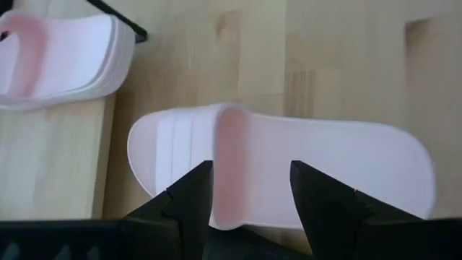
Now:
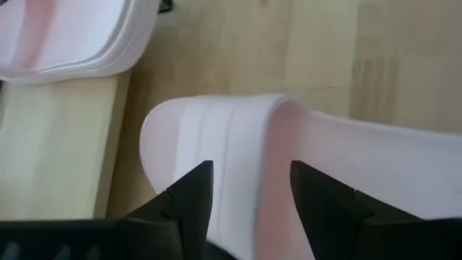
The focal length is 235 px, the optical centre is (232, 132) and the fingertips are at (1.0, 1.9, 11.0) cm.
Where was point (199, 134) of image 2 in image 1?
[171, 138]
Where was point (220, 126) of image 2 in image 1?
[185, 130]
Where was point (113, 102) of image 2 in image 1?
[103, 119]
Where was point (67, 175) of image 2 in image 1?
[65, 182]
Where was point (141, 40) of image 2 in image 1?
[123, 68]
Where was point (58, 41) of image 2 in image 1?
[53, 72]
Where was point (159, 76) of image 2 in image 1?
[140, 94]
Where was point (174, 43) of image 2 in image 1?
[150, 67]
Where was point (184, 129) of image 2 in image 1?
[160, 135]
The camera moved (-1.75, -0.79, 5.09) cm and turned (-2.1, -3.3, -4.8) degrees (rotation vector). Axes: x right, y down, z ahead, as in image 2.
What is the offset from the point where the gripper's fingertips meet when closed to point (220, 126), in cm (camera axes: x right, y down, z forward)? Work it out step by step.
Match in image 1: (185, 130)
Lens distortion: small
With the camera's turn undone = (185, 130) rotated by (2.1, 3.3, 4.8) degrees = (200, 118)
Shift in x = 200 - 220 = -20 px
Pixels from centre = 200 - 232 = -32 px
Depth = (focal length · move right - pixels from centre · move ahead) / shift = (235 · (-1.75) - (-32) · 5.09) / (-20) = (-411.25 - (-162.88)) / (-20) = -248.37 / (-20) = 12.4 cm
Right of the camera = (x - centre x) · depth / focal length = (220 - 232) · 12.4 / 235 = -0.6 cm
Down from the camera = (y - centre y) · depth / focal length = (126 - 132) · 12.4 / 235 = -0.3 cm
Offset = (right, down, depth) - fingertips = (-0.6, -0.3, 12.4) - (1.0, 1.9, 11.0) = (-1.6, -2.2, 1.4) cm
Would the fingertips close on that exact spot? no
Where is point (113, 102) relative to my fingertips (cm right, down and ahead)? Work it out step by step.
Match in image 1: (103, 119)
Lens distortion: small
With the camera's turn undone = (103, 119) rotated by (2.1, 3.3, 4.8) degrees = (122, 101)
Shift in x = 122 - 113 = 9 px, too small to triangulate
Estimated depth ≈ 19.8 cm
Right of the camera = (x - centre x) · depth / focal length = (113 - 232) · 19.8 / 235 = -10.0 cm
Down from the camera = (y - centre y) · depth / focal length = (102 - 132) · 19.8 / 235 = -2.5 cm
Offset = (right, down, depth) - fingertips = (-10.0, -2.5, 19.8) - (1.0, 1.9, 11.0) = (-11.0, -4.4, 8.8) cm
Would the fingertips close on that exact spot? no
